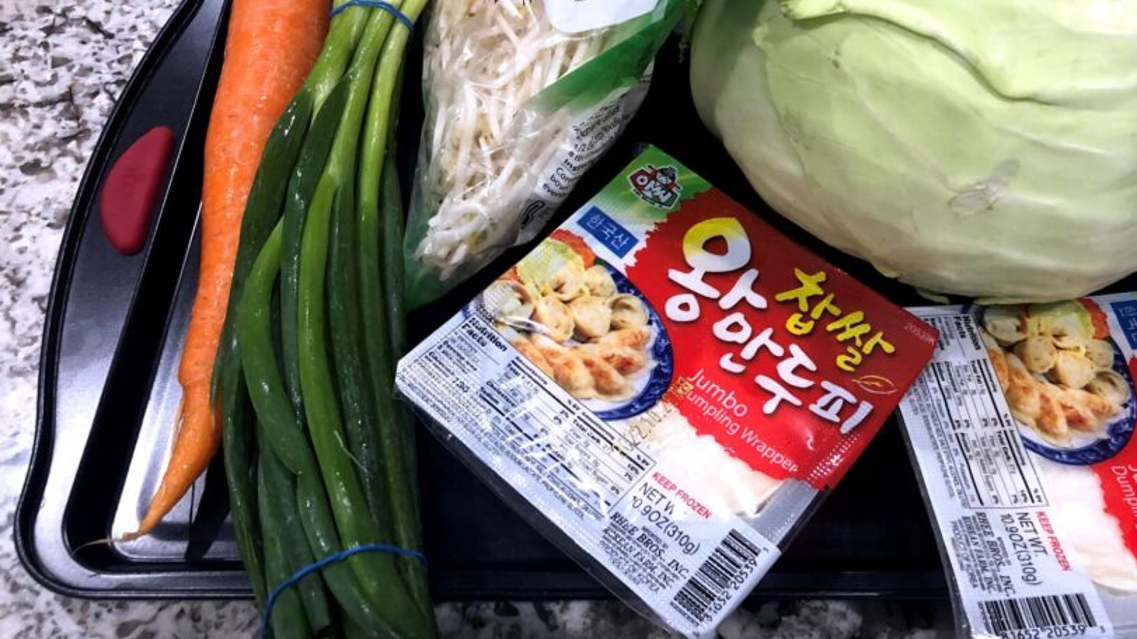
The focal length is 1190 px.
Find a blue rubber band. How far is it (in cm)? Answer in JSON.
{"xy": [325, 565], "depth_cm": 37.2}
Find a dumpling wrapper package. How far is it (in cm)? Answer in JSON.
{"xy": [669, 388], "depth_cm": 41.2}
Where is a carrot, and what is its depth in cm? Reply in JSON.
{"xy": [229, 174], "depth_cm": 47.5}
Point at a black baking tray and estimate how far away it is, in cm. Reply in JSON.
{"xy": [464, 517], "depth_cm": 42.7}
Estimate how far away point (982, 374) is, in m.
0.429
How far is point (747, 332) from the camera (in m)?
0.426
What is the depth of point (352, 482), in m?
0.387
